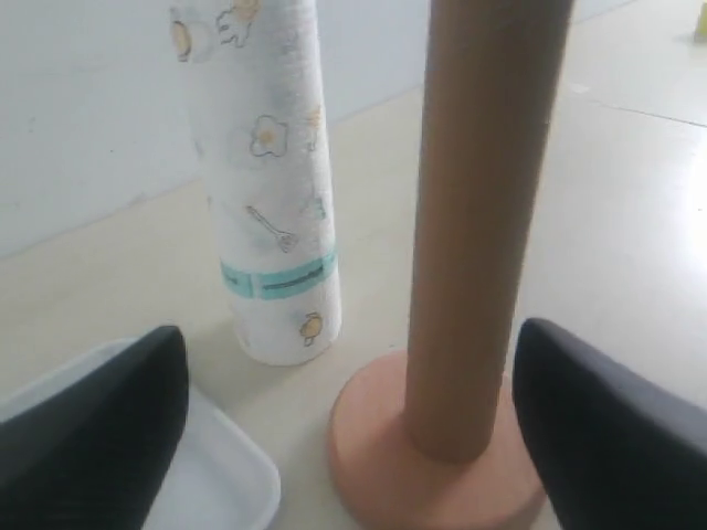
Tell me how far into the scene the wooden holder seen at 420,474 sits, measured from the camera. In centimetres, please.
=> ~29.1 cm
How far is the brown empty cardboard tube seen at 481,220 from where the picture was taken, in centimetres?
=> ~21.7 cm
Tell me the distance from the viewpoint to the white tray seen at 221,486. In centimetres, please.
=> ~31.1 cm
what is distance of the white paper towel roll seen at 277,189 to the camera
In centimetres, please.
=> ~31.9 cm
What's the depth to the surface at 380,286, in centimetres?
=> ~45.8 cm
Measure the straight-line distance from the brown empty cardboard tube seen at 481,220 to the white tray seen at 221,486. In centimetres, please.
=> ~21.5 cm
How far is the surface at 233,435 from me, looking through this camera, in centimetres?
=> ~33.2 cm
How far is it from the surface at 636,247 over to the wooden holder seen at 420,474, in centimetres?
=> ~31.5 cm
